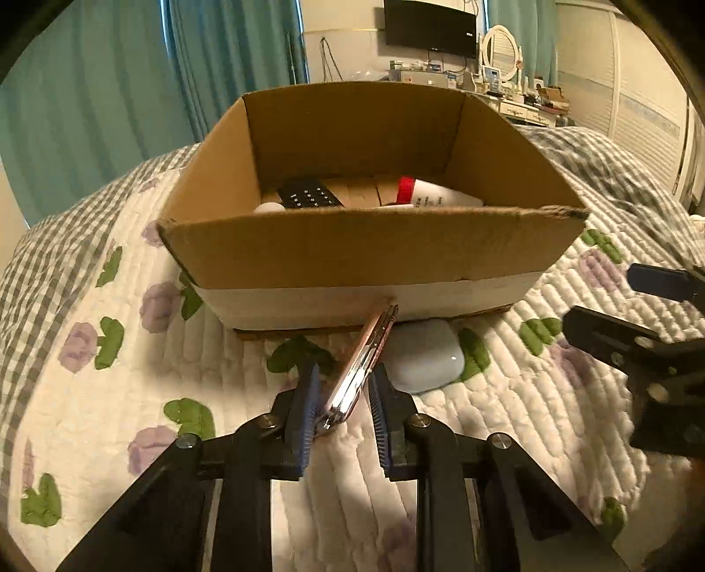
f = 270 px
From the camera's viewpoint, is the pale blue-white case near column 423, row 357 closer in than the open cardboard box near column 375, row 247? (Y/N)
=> N.
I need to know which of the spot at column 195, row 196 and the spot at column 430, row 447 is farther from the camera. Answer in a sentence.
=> Between the spot at column 430, row 447 and the spot at column 195, row 196, the one that lies farther from the camera is the spot at column 195, row 196.
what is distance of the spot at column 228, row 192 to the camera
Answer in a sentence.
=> The depth of the spot at column 228, row 192 is 165 mm.
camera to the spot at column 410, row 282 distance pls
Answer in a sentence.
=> The spot at column 410, row 282 has a depth from the camera of 124 mm.
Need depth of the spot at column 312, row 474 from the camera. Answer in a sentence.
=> The range from the camera to the spot at column 312, row 474 is 121 mm.
